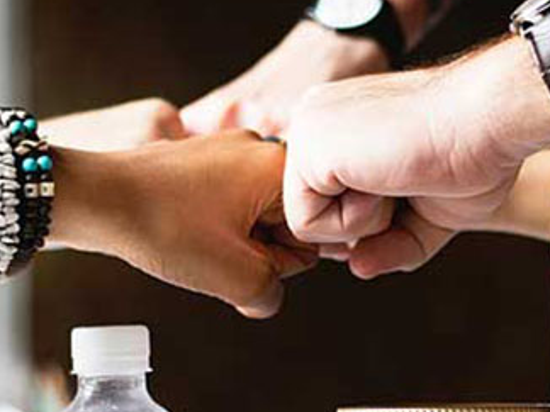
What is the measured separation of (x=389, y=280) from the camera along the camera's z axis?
2591 millimetres

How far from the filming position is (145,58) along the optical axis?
268 centimetres

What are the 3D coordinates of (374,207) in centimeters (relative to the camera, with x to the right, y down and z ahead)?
(6, 0, 99)

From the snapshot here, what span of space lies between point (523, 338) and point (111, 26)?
87 cm

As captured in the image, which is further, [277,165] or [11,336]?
[11,336]

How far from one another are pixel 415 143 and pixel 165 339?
6.00 feet

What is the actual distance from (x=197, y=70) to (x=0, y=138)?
6.11ft

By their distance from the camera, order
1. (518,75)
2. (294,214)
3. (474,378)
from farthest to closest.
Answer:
(474,378) > (294,214) > (518,75)

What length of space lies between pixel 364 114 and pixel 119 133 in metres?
0.30

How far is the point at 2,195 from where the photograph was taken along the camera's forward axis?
78cm

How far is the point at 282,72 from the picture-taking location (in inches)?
52.0

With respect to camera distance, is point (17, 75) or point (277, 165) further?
point (17, 75)

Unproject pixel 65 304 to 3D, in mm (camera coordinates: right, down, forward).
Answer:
(-357, 168, 2715)

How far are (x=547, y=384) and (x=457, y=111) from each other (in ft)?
5.57

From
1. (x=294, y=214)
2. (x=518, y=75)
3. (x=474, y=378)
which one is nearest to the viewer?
(x=518, y=75)

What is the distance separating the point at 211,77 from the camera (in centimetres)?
265

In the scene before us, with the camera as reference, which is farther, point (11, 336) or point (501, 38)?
point (11, 336)

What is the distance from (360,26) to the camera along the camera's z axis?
134cm

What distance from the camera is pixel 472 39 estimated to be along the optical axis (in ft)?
8.00

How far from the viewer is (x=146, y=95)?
8.81ft

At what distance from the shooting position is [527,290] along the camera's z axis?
98.4 inches

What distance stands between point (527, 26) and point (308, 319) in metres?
1.86

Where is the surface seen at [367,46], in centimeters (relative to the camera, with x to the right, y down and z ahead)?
(8, -14, 134)
